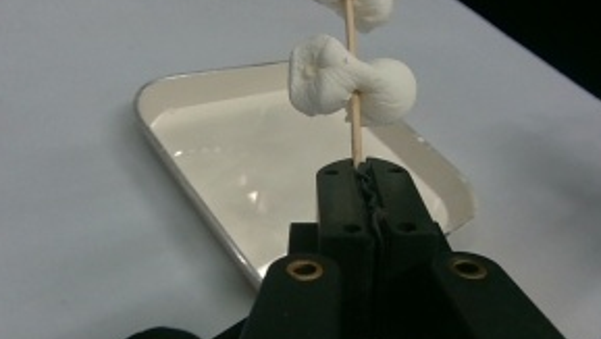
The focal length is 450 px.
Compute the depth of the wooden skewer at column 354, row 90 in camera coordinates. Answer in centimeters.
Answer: 10.2
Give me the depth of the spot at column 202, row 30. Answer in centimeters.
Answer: 33.1
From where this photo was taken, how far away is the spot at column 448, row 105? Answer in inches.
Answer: 14.3
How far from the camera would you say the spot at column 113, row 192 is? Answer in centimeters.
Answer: 20.3
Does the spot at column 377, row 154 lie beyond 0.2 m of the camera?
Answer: yes
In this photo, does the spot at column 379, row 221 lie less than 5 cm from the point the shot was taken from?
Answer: no
